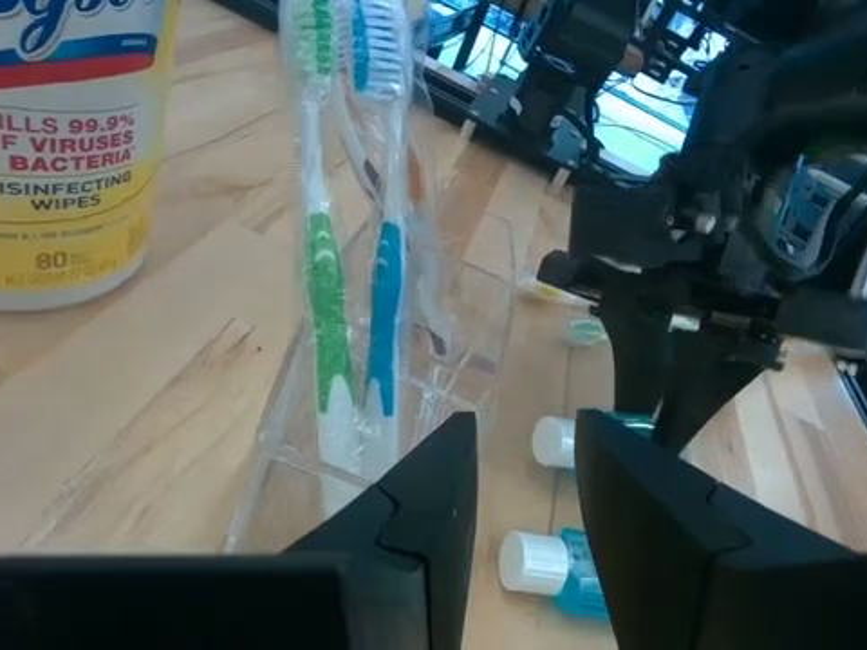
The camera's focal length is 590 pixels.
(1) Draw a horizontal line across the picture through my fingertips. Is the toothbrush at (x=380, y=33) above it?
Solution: yes
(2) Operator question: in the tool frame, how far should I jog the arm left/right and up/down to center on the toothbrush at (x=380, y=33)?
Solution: 3.7 cm left / 7.7 cm up
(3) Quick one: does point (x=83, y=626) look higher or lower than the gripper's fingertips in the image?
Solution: lower
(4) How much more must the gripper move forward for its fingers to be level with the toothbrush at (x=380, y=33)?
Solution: roughly 8.0 cm
